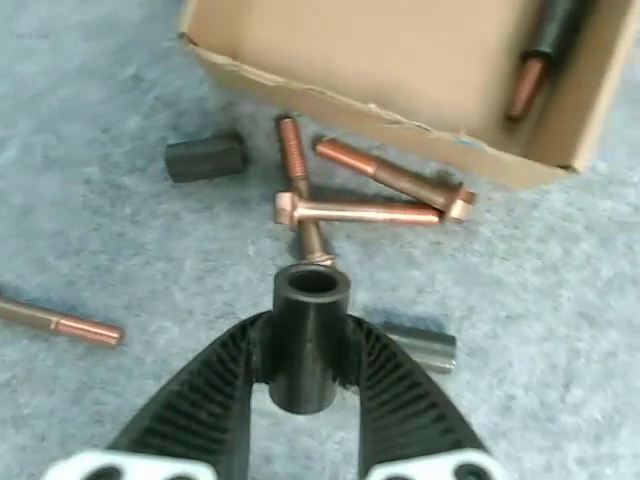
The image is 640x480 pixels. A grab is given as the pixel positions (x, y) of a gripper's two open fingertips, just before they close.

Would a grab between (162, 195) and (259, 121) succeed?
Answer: No

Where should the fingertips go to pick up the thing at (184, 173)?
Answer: [[152, 140], [269, 176]]

